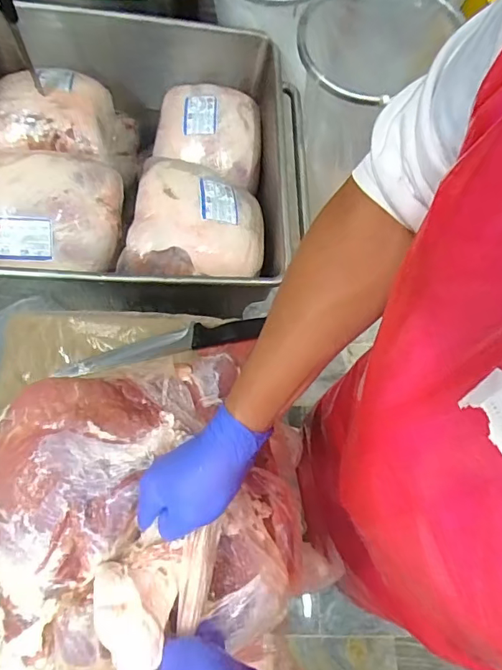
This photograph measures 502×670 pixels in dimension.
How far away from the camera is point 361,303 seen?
14.72 inches

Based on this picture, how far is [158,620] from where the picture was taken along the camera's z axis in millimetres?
395

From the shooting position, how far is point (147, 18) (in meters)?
0.977

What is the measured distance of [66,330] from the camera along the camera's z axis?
0.667 meters

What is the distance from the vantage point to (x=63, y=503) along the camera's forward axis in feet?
1.450

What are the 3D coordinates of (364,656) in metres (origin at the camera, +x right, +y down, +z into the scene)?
(0.291, 0.826, 1.228)

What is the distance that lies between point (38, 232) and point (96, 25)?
0.490 metres

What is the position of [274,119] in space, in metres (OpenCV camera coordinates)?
(0.055, -0.516, 1.125)

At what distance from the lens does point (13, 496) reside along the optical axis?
0.437 m

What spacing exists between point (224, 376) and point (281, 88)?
2.707 ft

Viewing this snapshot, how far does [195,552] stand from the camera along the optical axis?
1.407 feet

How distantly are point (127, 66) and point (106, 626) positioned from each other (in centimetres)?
112.2

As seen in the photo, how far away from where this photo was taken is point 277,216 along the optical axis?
117.4cm

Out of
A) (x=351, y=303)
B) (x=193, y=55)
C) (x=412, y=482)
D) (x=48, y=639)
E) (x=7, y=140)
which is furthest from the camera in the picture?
(x=193, y=55)

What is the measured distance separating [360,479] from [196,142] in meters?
0.871

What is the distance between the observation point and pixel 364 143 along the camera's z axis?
3.410ft

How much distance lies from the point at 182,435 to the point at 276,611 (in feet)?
0.658

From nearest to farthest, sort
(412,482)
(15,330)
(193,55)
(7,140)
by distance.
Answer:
(412,482) → (15,330) → (7,140) → (193,55)

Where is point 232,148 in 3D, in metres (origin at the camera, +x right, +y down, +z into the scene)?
(-0.044, -0.427, 1.072)

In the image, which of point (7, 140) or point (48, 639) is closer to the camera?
point (48, 639)

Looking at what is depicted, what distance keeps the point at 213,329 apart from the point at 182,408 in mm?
204

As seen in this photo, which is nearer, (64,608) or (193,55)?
(64,608)

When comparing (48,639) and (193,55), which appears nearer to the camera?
(48,639)
